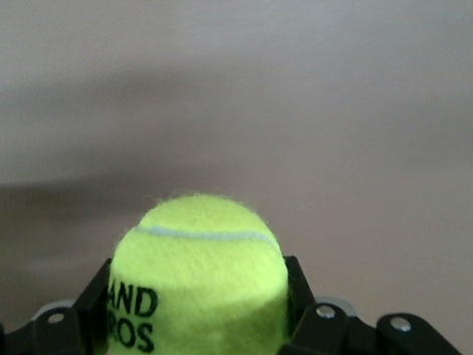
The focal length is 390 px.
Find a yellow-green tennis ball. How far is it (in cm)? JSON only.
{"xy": [199, 277], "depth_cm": 11.1}
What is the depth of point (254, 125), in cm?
37.1
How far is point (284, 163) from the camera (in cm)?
38.0
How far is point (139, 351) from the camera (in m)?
0.111
